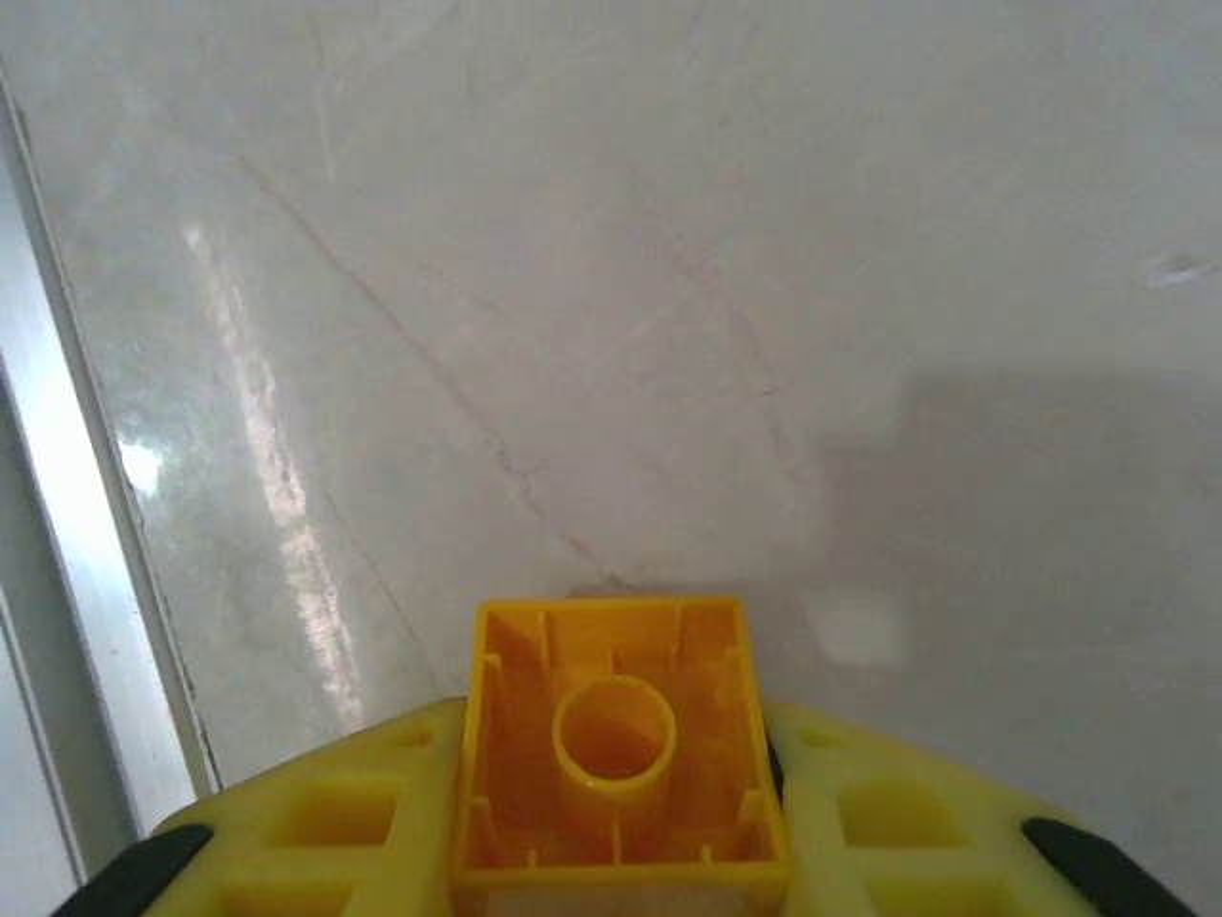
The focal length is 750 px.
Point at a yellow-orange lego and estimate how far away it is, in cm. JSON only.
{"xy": [638, 686], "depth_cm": 7.7}
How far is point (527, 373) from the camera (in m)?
0.111
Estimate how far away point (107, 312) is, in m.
0.106
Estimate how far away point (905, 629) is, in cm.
11.4
